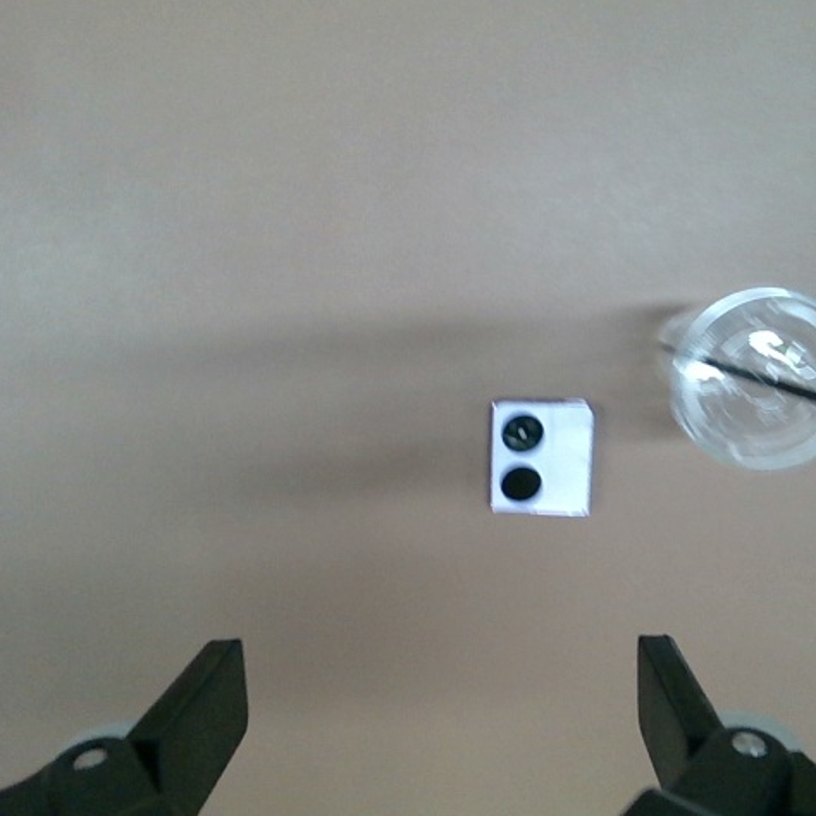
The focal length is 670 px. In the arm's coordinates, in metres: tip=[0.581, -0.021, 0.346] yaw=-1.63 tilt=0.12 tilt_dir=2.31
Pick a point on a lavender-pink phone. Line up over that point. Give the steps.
Lavender-pink phone: pixel (541, 455)
Where the gripper would land: (504, 393)
Error right in the picture ≈ 0.028 m
Error up in the picture ≈ -0.045 m
Picture right, in the arm's axes = (cos(yaw), sin(yaw)) = (cos(-1.63), sin(-1.63)) = (-0.059, -0.998)
Picture up, in the arm's axes = (-sin(yaw), cos(yaw)) = (0.998, -0.059)
Move = error right × picture right + error up × picture up = 0.028 × (-0.059, -0.998) + (-0.045) × (0.998, -0.059) = (-0.047, -0.025) m
Goal = tip + move = (0.581, -0.021) + (-0.047, -0.025) = (0.534, -0.046) m
Length of the move = √((-0.047)² + (-0.025)²) = 0.053 m
Lined up before the move (within 0.02 m)? 0.053 ≥ 0.02, so no
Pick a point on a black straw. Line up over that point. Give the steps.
Black straw: pixel (766, 377)
Where the gripper would land: (504, 393)
Error right in the picture ≈ 0.144 m
Error up in the picture ≈ 0.035 m
Picture right, in the arm's axes = (cos(yaw), sin(yaw)) = (cos(-1.63), sin(-1.63)) = (-0.059, -0.998)
Picture up, in the arm's axes = (-sin(yaw), cos(yaw)) = (0.998, -0.059)
Move = error right × picture right + error up × picture up = 0.144 × (-0.059, -0.998) + 0.035 × (0.998, -0.059) = (0.026, -0.146) m
Goal = tip + move = (0.581, -0.021) + (0.026, -0.146) = (0.607, -0.167) m
Length of the move = √(0.026² + (-0.146)²) = 0.148 m
Lined up before the move (within 0.02 m)? 0.148 ≥ 0.02, so no
